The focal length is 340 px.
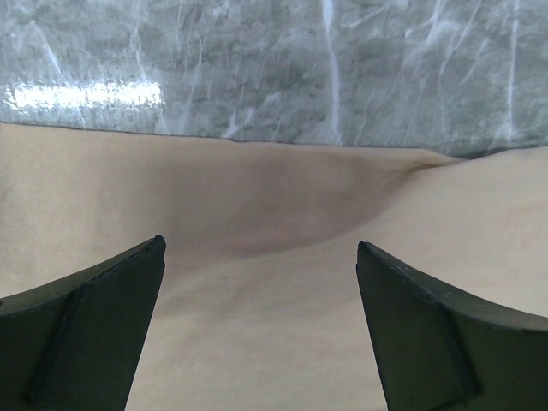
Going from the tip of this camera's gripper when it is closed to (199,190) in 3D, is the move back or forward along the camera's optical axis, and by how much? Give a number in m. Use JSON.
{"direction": "forward", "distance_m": 0.022}

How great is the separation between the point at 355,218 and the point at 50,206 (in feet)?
0.52

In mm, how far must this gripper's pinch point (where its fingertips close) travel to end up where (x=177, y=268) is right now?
58

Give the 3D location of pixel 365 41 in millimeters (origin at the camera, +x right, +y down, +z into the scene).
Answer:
(46, -83, 167)

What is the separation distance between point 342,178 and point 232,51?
0.09 meters

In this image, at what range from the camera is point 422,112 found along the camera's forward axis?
0.18 m

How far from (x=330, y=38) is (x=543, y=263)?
0.732 ft

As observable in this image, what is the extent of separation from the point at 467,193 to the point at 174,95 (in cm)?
18.1

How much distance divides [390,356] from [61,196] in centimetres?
15.7

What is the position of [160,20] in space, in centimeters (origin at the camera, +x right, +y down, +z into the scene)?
(-4.9, -8.2, 14.5)

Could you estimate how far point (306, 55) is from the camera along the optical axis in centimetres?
16.3

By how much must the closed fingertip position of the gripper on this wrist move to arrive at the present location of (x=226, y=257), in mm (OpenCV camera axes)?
(-20, 10, 37)

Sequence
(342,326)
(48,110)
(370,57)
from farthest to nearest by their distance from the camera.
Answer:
(342,326) → (370,57) → (48,110)

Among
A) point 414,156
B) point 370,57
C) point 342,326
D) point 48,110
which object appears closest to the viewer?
point 48,110

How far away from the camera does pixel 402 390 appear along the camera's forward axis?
9.7cm

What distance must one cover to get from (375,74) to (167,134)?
11.0 cm

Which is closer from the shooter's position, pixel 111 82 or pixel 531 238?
pixel 111 82

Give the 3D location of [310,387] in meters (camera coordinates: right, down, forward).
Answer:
(0.026, 0.123, 0.229)

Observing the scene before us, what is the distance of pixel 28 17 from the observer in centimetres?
13.5

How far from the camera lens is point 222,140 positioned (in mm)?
167

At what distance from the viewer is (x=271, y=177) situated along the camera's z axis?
0.583 feet

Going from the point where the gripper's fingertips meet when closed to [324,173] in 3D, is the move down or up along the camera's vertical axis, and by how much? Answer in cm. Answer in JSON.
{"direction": "up", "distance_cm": 3.6}

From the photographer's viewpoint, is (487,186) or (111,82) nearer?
(111,82)

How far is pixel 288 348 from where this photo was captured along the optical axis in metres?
0.21

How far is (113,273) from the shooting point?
10.3 cm

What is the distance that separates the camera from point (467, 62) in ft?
0.60

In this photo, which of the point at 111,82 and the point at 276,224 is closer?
the point at 111,82
